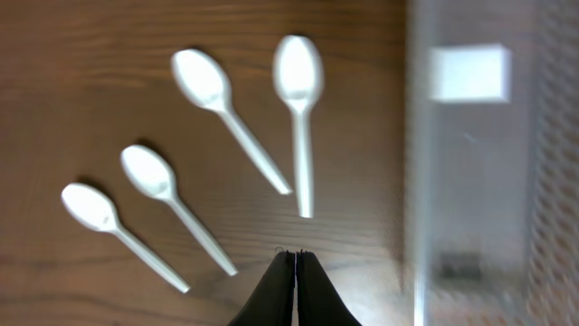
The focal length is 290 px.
Q: Along the viewing direction, how far away is the point at (35,184)?
1: 6.3 inches
2: 3.0 inches
3: 13.0 inches
A: 3
Q: how far away is the point at (459,52) from the point at (423,90)
1: 0.8 inches
2: 3.5 inches
3: 1.7 inches
4: 0.4 inches
A: 3
Q: I'm wondering how far the point at (367,298) is from the point at (442,88).
1: 4.4 inches
2: 8.2 inches
A: 2
Q: Range to the point at (442,88)?
1: 10.2 inches
2: 19.4 inches
A: 1
Q: distance from camera to the point at (166,128)?
1: 11.9 inches
2: 7.4 inches
3: 19.1 inches
4: 30.7 inches
A: 1
Q: Could you figure out which of the point at (459,52) and the point at (37,69) is farther away?
1: the point at (459,52)
2: the point at (37,69)
A: 2
Q: Compute the norm of the vector from the point at (35,184) to the point at (37,69).
1: 5.0 inches
2: 8.9 inches
A: 1
